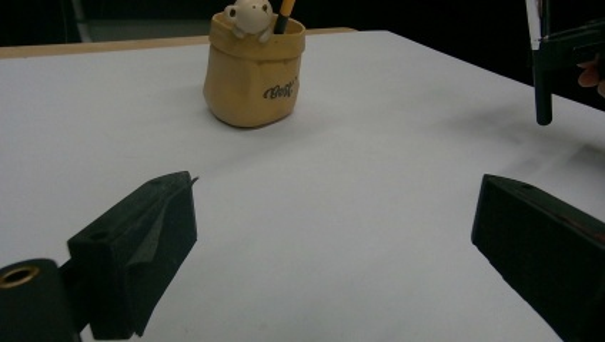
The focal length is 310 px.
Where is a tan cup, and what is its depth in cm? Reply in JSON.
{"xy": [250, 84], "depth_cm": 24.1}
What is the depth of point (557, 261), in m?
0.069
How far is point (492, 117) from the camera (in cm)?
36.9
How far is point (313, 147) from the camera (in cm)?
26.1
